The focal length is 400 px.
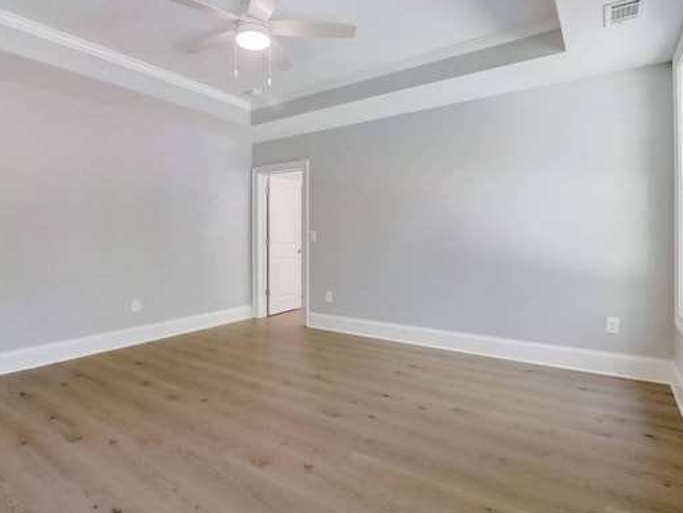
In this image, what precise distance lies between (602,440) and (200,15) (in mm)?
3634

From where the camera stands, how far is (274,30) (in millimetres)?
2443

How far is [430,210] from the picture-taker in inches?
162

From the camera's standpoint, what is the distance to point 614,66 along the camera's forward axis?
314 centimetres

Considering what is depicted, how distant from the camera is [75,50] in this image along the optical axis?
2.93 meters

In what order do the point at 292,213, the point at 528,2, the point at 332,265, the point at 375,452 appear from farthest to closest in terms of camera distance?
the point at 292,213
the point at 332,265
the point at 528,2
the point at 375,452

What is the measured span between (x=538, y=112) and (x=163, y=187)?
376 centimetres

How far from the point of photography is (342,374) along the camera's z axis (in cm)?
328

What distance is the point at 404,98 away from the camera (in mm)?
3764

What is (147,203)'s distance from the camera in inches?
163

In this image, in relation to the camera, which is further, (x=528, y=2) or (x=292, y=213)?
(x=292, y=213)

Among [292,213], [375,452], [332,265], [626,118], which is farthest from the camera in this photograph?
[292,213]

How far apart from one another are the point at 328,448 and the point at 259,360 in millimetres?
1626

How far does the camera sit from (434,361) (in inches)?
144

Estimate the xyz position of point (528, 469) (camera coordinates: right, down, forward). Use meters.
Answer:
(0.89, 1.02, 2.01)

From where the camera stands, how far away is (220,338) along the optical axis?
14.2 feet

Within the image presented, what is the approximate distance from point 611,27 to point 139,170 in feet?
13.4

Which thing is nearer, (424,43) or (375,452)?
(375,452)

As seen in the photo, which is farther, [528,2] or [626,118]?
[626,118]

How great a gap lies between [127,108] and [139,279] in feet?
5.68

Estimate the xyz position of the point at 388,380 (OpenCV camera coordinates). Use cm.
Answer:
(36, 97, 319)

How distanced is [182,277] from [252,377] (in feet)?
6.23

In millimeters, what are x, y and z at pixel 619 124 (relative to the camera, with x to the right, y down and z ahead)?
(2148, -1023, 3245)
